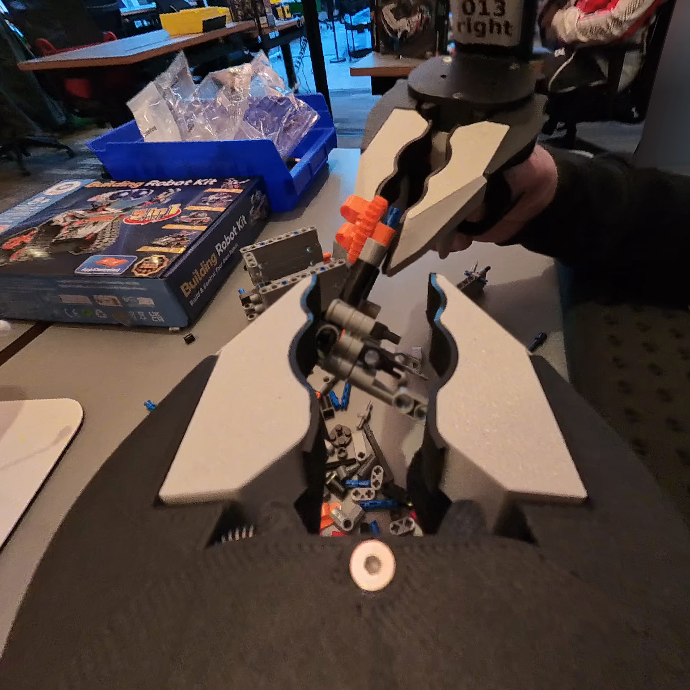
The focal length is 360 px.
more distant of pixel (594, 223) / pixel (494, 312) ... Pixel (494, 312)
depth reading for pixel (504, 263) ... 0.37 meters
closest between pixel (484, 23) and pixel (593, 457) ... Pixel (593, 457)
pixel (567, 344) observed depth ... 0.28 meters
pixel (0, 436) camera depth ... 0.31 meters
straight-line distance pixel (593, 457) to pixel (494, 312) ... 0.28 meters
